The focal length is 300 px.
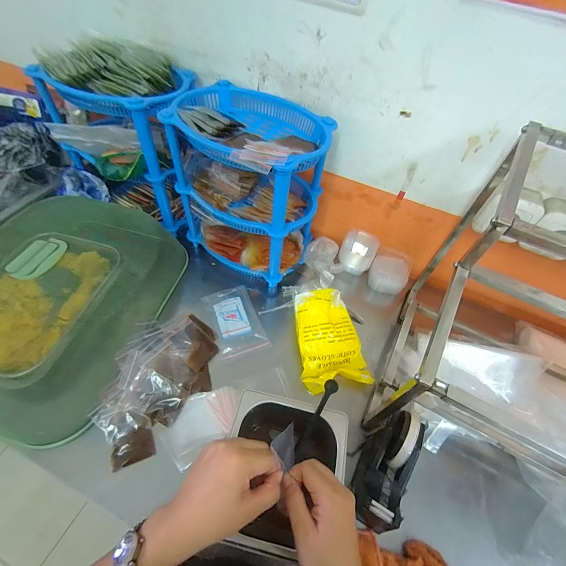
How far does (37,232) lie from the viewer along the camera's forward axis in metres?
0.61

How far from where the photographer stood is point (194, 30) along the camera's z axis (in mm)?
551

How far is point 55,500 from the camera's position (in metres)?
1.05

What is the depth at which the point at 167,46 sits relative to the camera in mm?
580

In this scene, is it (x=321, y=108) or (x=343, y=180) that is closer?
(x=321, y=108)

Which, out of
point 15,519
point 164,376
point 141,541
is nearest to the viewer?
point 141,541

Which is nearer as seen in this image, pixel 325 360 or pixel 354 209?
pixel 325 360

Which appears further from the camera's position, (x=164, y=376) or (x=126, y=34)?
(x=126, y=34)

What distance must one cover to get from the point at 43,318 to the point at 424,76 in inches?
29.92

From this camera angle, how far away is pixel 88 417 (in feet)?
1.57

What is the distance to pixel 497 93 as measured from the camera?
437 mm

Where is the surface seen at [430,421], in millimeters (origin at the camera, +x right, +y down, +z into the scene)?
(256, 240, 518)

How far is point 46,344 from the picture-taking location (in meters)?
0.52

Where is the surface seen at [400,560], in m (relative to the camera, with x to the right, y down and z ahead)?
(0.161, 0.380, 0.408)

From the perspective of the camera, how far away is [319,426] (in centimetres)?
43.5

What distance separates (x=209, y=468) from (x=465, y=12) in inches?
24.59

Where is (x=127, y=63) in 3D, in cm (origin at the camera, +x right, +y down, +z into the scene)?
(-28.9, -40.9, 55.6)

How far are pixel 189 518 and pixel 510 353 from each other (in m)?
0.59

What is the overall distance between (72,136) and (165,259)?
0.30 meters

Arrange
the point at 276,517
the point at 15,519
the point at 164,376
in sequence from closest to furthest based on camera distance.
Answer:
the point at 276,517 < the point at 164,376 < the point at 15,519

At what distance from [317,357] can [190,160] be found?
48.4 centimetres

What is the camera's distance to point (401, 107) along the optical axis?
0.50 m

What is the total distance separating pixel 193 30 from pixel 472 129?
1.718ft
